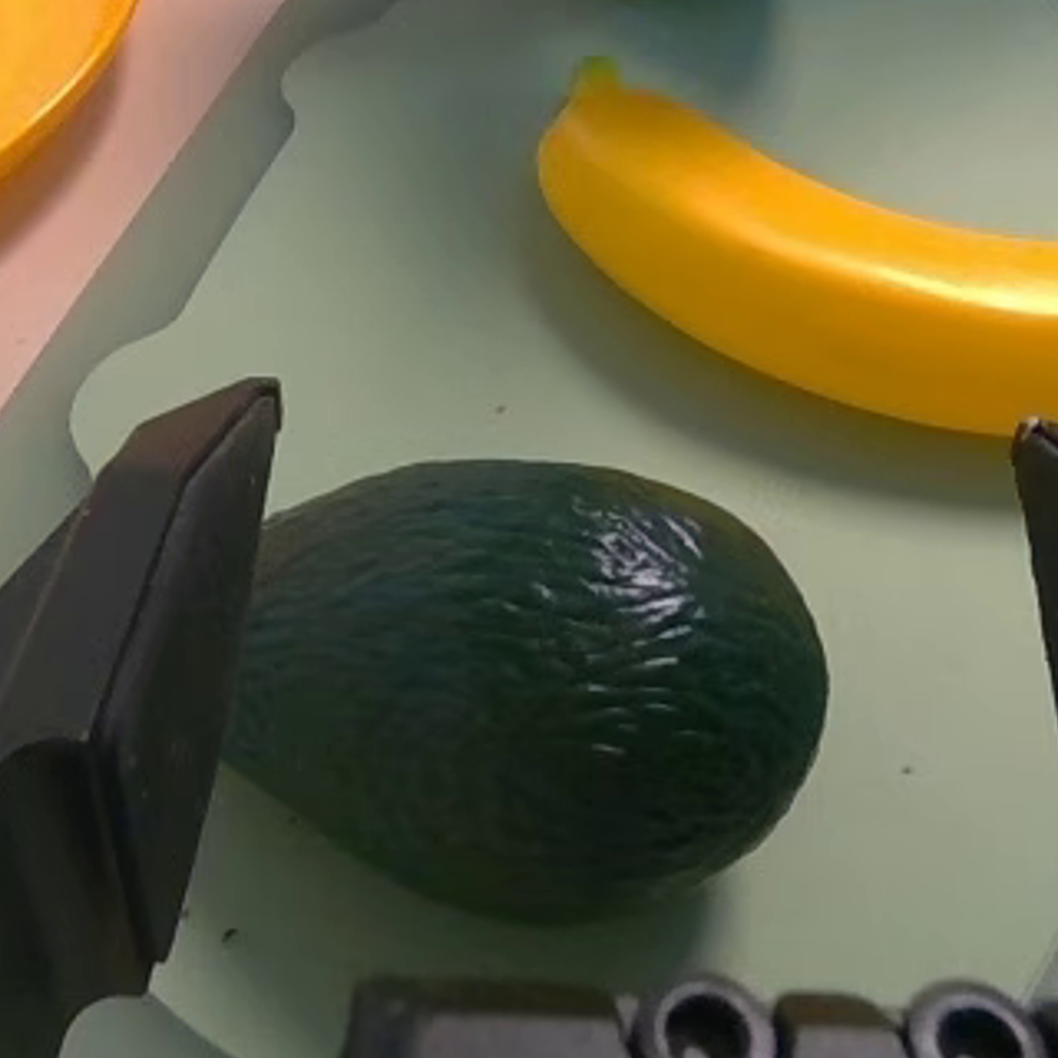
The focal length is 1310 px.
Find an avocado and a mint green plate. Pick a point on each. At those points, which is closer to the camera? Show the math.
Avocado: pixel (533, 679), depth ≈ 14.2 cm
Mint green plate: pixel (953, 57), depth ≈ 30.1 cm
Comparison: 14.2 < 30.1
Closer: avocado
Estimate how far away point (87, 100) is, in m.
0.307
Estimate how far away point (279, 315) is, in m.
0.260
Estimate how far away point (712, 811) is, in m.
0.145
